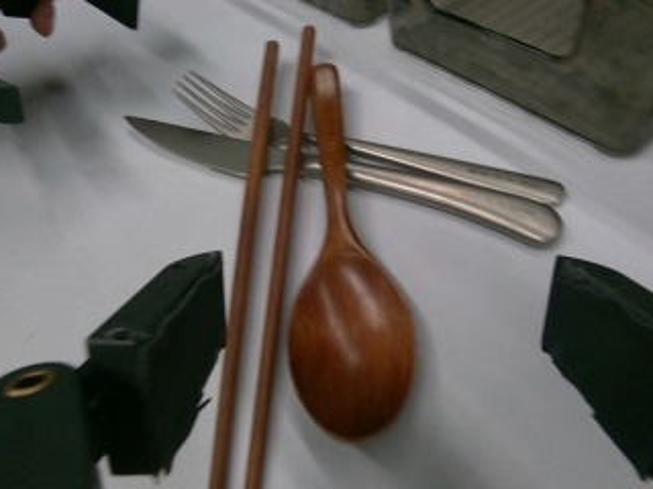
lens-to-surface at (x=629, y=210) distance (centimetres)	16.2
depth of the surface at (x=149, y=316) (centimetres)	7.1
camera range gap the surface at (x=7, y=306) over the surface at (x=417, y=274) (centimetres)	3.3
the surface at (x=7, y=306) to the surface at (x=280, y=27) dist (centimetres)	22.8
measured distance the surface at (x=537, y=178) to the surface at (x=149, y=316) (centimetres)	15.9
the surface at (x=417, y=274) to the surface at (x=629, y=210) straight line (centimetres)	8.3
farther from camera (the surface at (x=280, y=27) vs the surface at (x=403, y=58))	surface at (x=280, y=27)
